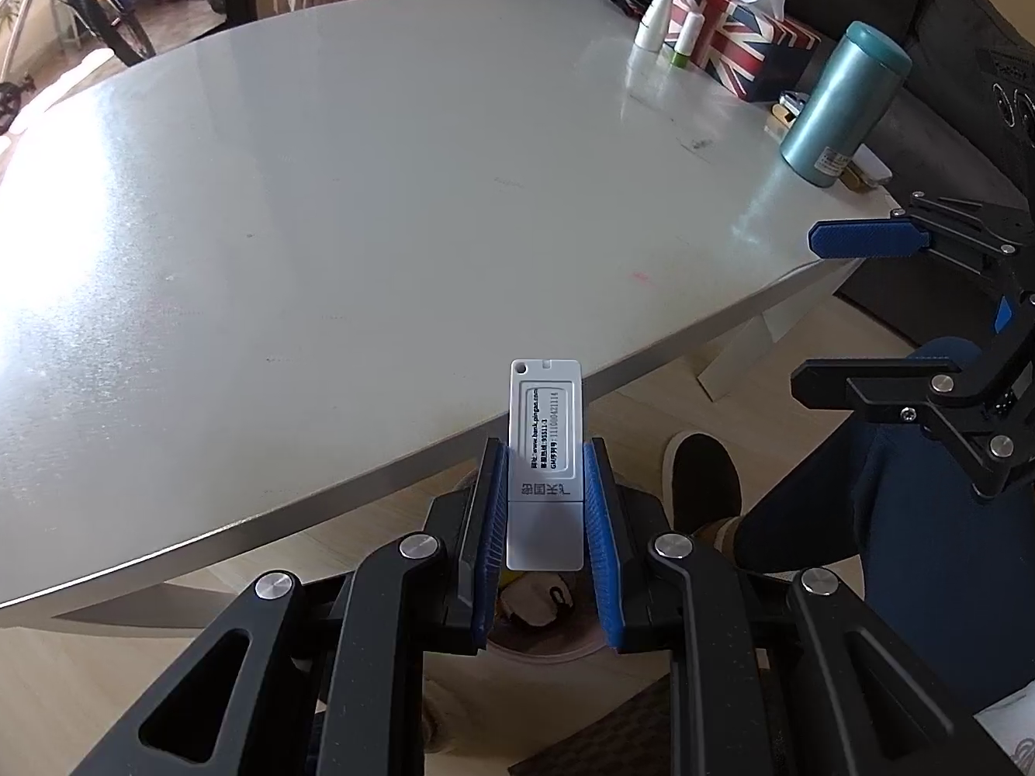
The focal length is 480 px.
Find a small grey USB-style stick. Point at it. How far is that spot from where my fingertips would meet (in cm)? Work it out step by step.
Where the fingertips would meet: at (544, 463), depth ≈ 13.1 cm
Small grey USB-style stick: at (546, 448), depth ≈ 12.0 cm
Forward = object depth − fingertip depth = 12.0 − 13.1 = -1.1 cm
Right of the fingertips ≈ 0.1 cm
Down from the fingertips ≈ -0.7 cm
Total distance = √(forward² + right² + down²) = √((-1.1)² + 0.1² + (-0.7)²) = 1.3 cm
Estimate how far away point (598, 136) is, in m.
0.341
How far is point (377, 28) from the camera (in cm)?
39.3
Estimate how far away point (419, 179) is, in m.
0.280
